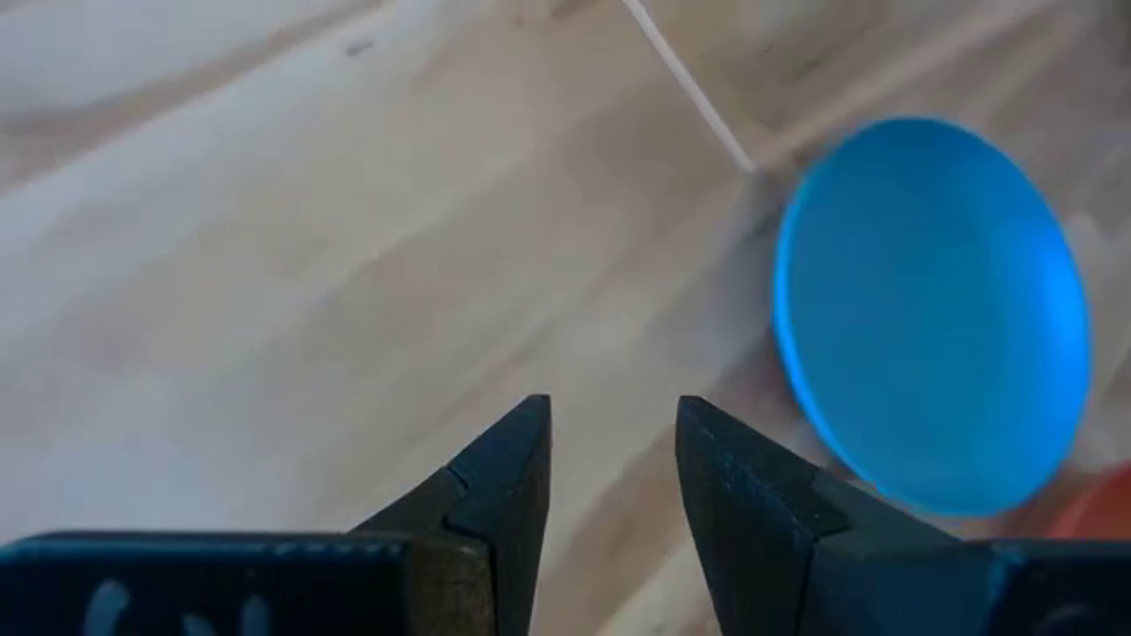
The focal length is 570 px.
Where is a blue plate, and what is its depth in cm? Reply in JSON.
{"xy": [932, 310], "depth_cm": 31.2}
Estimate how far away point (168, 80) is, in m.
0.21
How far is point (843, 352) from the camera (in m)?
0.29
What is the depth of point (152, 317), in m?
0.20
